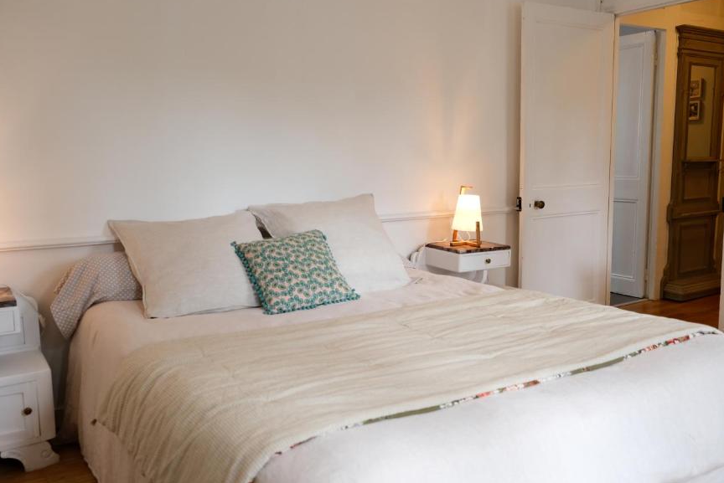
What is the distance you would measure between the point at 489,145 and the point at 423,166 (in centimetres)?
56

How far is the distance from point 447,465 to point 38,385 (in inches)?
75.0

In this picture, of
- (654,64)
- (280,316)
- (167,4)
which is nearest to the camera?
(280,316)

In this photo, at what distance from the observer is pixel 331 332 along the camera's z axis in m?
2.33

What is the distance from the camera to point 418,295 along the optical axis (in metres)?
3.03

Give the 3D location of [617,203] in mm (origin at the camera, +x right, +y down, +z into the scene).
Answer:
(2176, -320, 5677)

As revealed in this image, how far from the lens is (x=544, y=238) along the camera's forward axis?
4.44 metres

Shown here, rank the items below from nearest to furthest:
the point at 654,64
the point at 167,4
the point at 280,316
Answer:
the point at 280,316 < the point at 167,4 < the point at 654,64

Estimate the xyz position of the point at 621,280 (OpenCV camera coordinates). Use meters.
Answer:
(2.23, 0.33, 5.73)

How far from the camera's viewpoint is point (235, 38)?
339cm

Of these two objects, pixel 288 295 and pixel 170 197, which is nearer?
pixel 288 295

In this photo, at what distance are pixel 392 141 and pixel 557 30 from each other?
1.39m

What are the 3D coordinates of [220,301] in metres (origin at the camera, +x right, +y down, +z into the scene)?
(-0.59, 0.25, 2.79)

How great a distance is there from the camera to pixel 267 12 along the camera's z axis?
11.4 feet

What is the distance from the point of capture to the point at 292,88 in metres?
3.58

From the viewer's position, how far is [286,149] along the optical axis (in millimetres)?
3591

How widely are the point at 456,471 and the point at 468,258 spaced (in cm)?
246

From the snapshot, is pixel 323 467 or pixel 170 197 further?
pixel 170 197

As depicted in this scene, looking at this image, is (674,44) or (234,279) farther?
(674,44)

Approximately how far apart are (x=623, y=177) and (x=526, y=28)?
6.57 ft

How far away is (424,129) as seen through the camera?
4.09m

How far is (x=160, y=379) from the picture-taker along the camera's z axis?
6.47 ft

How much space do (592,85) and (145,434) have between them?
3.79 meters
